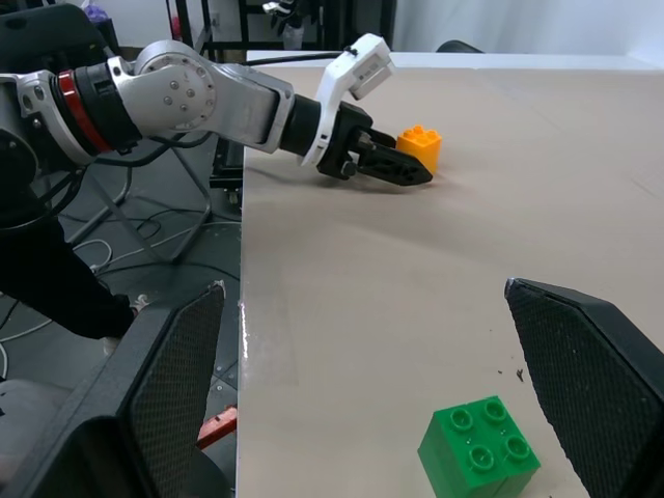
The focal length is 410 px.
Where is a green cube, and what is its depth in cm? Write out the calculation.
Position in the image: (475, 455)
Endpoints: (424, 467), (527, 440)
Size in the image = sqrt((527 - 424)^2 + (467 - 440)^2) = 106 px
Real size: about 4.5 cm
Depth = focal length * real size / size in the image = 410 * 4.5 / 106 = 17.4 cm
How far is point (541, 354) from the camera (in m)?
0.09
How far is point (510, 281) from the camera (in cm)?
9.8
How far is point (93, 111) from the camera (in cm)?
27.9
